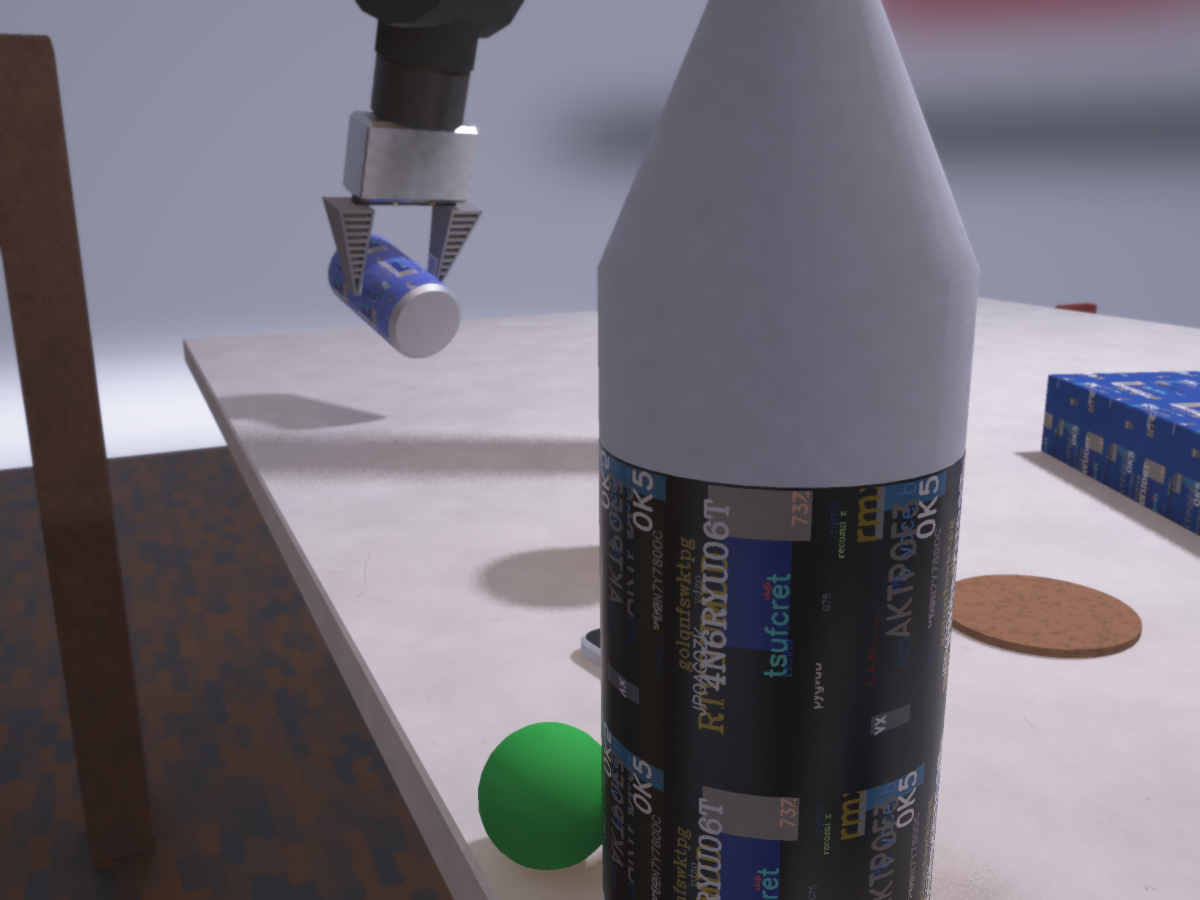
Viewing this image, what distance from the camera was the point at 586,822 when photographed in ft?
1.019

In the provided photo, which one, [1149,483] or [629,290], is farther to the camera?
[1149,483]

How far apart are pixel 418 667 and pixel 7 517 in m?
3.666

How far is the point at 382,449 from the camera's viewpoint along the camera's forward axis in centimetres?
81.8

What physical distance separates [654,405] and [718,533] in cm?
2.7

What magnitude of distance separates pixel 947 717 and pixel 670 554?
25.5 centimetres

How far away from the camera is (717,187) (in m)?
0.191

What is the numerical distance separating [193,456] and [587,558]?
4090 millimetres

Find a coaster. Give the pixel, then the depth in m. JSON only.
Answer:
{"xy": [1043, 616], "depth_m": 0.497}

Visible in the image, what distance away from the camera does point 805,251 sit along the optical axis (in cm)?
18.5

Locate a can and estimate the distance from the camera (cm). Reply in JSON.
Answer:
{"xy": [400, 300], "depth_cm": 85.2}

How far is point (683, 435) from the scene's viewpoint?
198 millimetres

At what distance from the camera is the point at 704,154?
0.194m

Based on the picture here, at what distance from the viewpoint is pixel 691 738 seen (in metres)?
0.212

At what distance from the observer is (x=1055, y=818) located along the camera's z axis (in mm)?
351

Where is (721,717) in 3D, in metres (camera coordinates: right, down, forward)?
(0.023, 0.052, 0.208)

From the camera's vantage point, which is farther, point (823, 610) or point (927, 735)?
point (927, 735)

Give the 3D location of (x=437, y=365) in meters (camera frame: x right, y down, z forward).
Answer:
(-0.175, -0.091, 1.163)

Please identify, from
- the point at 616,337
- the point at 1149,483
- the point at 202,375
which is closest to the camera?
the point at 616,337
